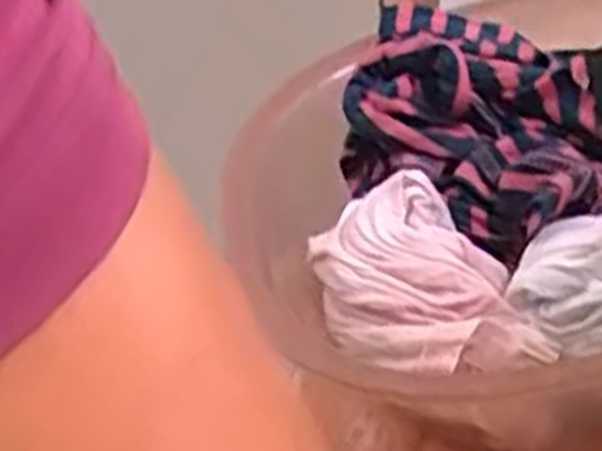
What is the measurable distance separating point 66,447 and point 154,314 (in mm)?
27

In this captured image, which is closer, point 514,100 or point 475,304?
point 475,304

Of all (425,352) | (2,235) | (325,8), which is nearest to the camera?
(2,235)

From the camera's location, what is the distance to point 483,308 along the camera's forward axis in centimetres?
47.4

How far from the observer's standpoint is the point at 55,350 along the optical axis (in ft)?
0.640

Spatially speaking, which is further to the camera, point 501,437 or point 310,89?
point 310,89

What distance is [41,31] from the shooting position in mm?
200

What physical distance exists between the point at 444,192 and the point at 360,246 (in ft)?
0.190

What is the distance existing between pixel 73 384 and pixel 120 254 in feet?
0.081

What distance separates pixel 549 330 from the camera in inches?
18.66

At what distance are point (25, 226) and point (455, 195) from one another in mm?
358

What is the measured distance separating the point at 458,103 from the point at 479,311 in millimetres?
120

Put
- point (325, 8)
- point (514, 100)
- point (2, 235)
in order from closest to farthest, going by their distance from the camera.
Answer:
1. point (2, 235)
2. point (514, 100)
3. point (325, 8)

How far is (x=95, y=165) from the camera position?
0.662ft

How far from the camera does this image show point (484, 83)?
0.541 meters

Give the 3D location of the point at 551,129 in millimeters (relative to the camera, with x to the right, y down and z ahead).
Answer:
(121, -46, 536)

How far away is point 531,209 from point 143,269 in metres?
0.313

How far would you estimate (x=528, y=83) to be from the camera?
537mm

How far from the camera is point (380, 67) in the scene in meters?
0.558

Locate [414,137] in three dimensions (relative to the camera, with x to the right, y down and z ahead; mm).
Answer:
(54, -42, 535)

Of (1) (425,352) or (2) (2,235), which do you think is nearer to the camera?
(2) (2,235)

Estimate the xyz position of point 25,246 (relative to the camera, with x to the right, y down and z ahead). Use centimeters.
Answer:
(-4.6, 0.4, 19.2)

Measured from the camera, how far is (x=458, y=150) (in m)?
0.531
